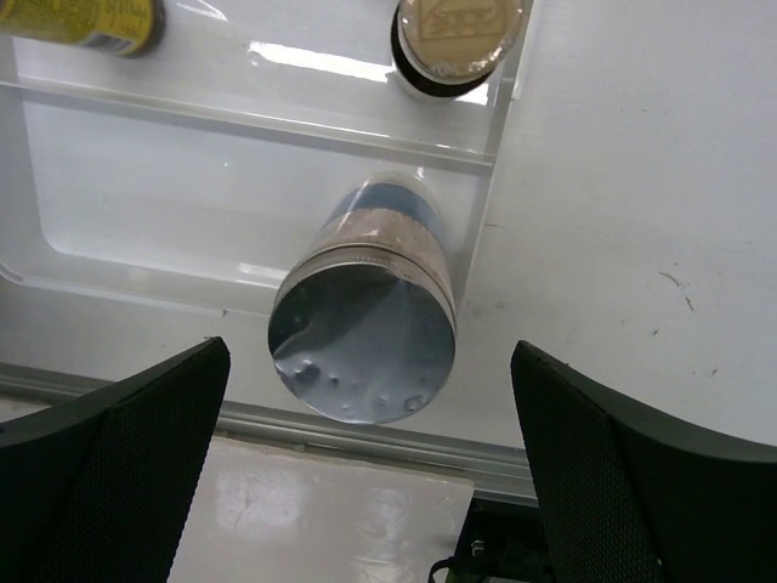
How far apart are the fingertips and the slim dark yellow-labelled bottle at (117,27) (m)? 0.190
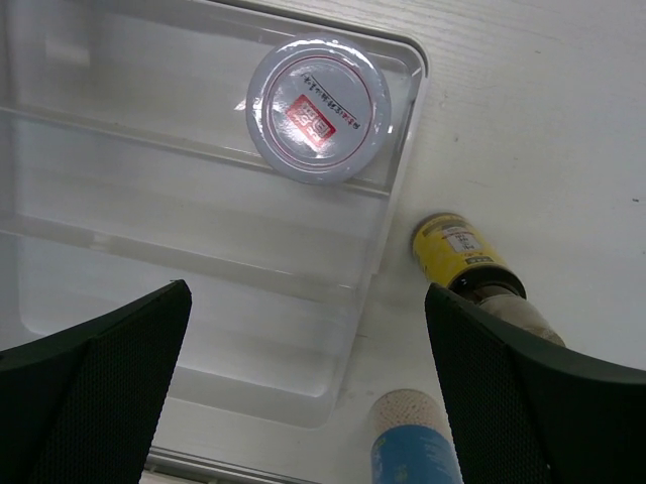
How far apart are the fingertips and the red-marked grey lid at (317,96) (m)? 0.081
